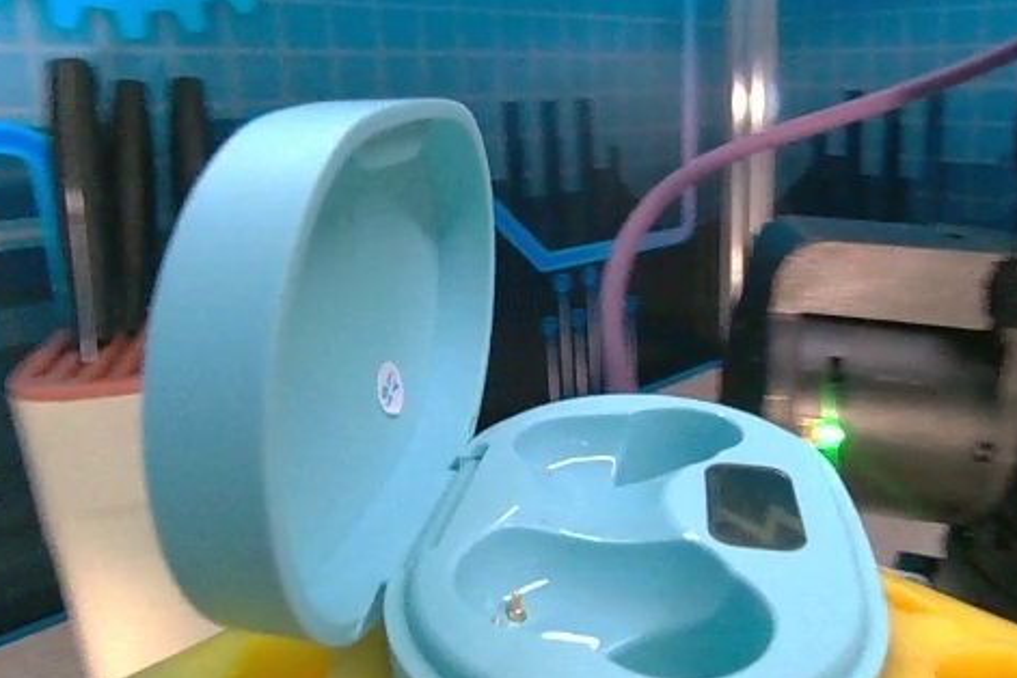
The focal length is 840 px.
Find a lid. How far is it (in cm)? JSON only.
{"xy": [322, 314], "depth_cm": 7.0}
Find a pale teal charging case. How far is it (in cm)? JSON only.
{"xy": [625, 590], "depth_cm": 6.9}
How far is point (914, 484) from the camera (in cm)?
18.6
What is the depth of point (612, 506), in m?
0.075
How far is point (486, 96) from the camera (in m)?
0.714
